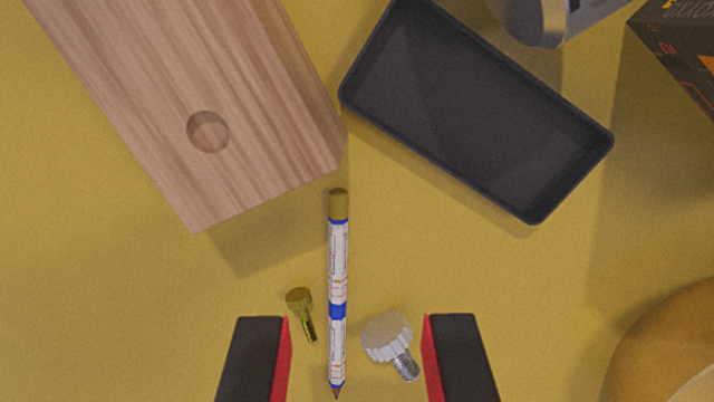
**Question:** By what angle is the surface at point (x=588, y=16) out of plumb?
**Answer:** 36°.

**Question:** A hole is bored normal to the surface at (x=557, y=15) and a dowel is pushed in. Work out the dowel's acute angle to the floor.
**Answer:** 31°.

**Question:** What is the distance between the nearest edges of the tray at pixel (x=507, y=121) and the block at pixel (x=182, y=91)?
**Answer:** 0.5 cm.

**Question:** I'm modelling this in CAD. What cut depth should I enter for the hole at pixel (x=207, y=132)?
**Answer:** 0.5 cm.

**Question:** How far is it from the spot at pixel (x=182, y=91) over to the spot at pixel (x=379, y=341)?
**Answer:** 15.7 cm.

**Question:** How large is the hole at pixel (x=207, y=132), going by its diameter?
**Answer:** 1.6 cm.

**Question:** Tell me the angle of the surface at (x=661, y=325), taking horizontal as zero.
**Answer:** 83°.

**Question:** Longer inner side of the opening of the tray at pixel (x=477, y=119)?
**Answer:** 11.4 cm.

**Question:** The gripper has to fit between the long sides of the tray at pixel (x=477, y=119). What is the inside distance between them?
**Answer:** 5.1 cm.

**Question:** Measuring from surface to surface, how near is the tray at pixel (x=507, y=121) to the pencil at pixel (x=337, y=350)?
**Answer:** 3.7 cm.

